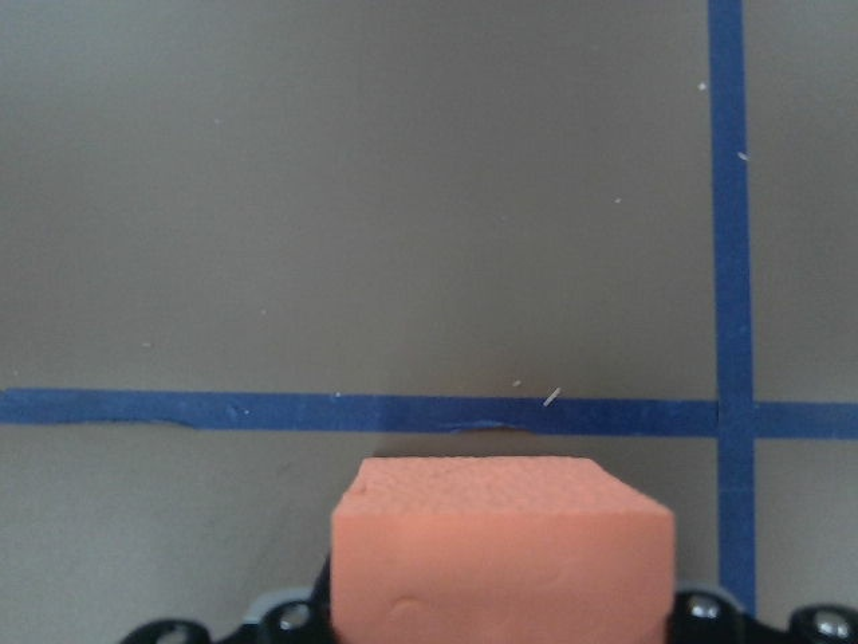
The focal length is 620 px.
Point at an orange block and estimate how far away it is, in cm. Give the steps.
Position in the image: (504, 549)
Endpoints: (333, 550), (673, 550)
Size in pixels = 673 - 333 = 340 px
Physical size ≈ 6.1 cm
Distance from the camera = focal length · physical size / size in pixels = 620 · 6.1 / 340 = 11.1 cm
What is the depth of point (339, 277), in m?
0.167
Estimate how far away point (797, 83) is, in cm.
17.2
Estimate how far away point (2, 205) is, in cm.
16.8
